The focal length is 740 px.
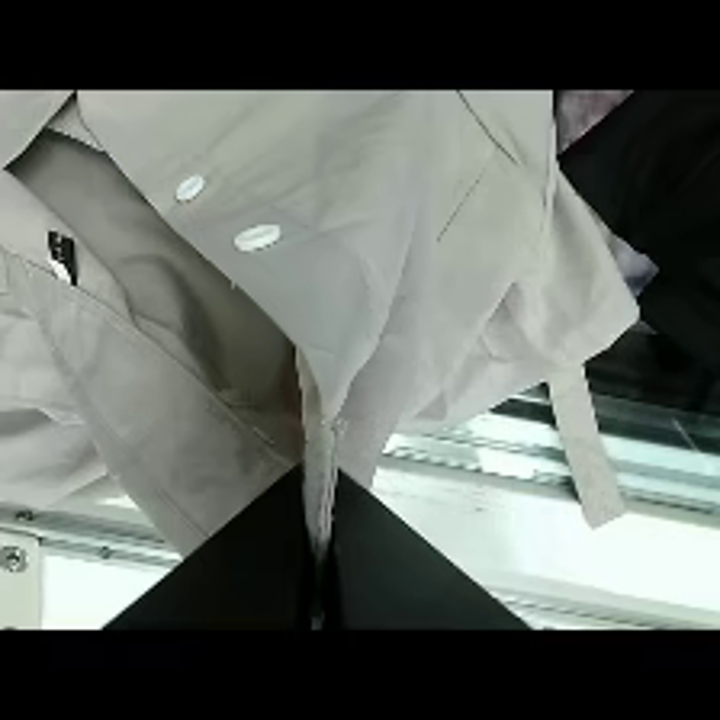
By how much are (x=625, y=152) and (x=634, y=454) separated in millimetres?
176

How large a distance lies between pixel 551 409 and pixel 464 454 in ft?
0.19

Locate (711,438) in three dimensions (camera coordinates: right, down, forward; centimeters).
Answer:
(23.4, 2.3, 43.2)

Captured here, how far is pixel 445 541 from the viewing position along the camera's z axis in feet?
1.55

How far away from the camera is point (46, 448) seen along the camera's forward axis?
436 millimetres

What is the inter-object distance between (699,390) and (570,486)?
0.09m

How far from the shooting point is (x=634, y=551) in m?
0.47

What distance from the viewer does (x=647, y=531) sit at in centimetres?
46.0

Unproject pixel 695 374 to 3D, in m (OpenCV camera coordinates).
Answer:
(0.217, -0.014, 0.418)

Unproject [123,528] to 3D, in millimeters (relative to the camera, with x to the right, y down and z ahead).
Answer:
(-123, 84, 482)

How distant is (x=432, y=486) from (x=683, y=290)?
0.18 m

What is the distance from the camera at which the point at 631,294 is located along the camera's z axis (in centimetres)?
38.6

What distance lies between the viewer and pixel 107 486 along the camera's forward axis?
469mm

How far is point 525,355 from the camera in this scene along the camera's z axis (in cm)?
40.7

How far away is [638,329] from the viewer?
0.41 m

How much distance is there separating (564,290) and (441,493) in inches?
5.69

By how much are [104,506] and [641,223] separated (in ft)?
1.17

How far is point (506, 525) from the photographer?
464 mm
